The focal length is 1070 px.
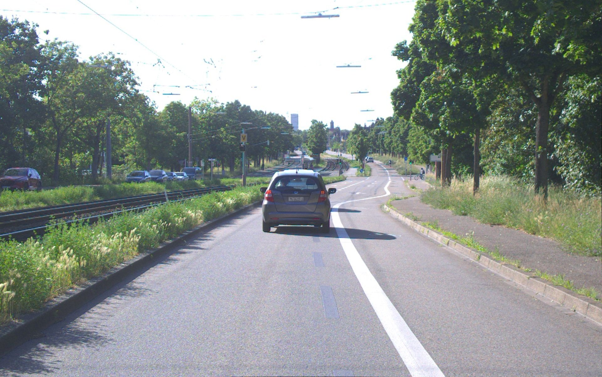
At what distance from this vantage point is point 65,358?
8.66 m

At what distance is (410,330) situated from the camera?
10409 millimetres

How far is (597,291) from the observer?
1230 cm

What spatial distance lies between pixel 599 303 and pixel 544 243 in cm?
930

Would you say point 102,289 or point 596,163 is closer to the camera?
point 102,289

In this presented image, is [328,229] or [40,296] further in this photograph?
[328,229]

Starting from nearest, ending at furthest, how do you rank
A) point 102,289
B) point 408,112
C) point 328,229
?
point 102,289, point 328,229, point 408,112

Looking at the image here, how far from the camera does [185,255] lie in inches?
743

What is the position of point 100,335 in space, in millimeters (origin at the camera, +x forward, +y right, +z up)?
(9883, -1830, -1372)

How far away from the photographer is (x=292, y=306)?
12007 mm

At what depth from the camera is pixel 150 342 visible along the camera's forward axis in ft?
31.1

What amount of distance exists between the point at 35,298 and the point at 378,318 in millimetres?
3451

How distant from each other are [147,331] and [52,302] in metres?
1.40

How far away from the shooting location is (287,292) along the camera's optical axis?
13.4m

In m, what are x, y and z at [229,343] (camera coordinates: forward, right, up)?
(9.47, -0.61, -1.39)

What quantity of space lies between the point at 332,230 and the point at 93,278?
13.1m

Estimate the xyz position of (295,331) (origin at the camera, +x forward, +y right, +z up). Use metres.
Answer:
(10.14, -0.03, -1.38)

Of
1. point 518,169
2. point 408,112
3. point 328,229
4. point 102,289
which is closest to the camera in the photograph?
point 102,289

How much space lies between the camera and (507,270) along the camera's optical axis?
54.8 feet

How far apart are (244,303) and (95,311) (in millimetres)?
1702

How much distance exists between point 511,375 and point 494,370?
195mm

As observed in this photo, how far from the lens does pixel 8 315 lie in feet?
31.4

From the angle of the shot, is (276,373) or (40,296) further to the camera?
(40,296)
